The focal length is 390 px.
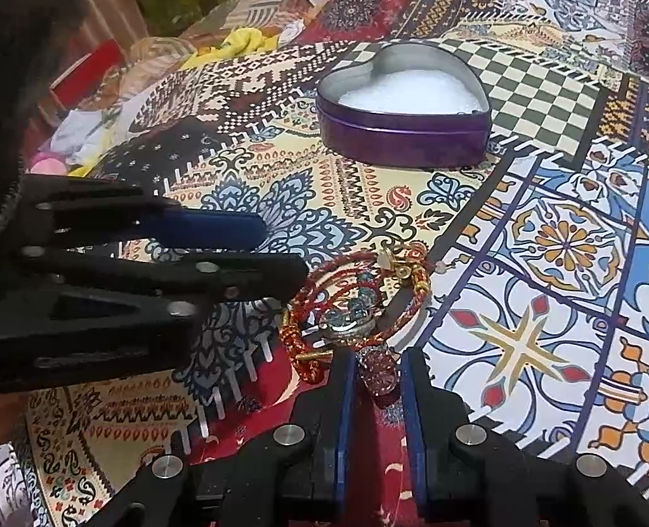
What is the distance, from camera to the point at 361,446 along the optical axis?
0.389 ft

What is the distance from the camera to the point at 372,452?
117 mm

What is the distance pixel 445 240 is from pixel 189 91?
11.78 inches

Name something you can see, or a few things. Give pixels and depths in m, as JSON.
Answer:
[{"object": "heart tin", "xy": [406, 123], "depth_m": 0.187}, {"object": "bed", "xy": [575, 238], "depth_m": 0.163}]

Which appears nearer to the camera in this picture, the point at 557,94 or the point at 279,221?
the point at 279,221

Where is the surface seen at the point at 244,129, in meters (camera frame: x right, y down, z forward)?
(-0.061, -0.099, 0.278)

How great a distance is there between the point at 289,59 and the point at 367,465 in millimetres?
329

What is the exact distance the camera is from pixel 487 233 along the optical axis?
17.2 cm

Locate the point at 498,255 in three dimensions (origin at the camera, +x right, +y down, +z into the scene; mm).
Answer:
(77, -4, 161)

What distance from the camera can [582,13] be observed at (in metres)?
0.42

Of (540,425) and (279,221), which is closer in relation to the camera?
(540,425)

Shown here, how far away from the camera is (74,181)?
159mm

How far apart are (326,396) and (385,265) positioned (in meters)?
0.09

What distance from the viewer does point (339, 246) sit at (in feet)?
0.59

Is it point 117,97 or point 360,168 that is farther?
point 117,97

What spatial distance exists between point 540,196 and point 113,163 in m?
0.30

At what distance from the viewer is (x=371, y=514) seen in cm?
10.0

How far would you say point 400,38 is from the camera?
0.49m
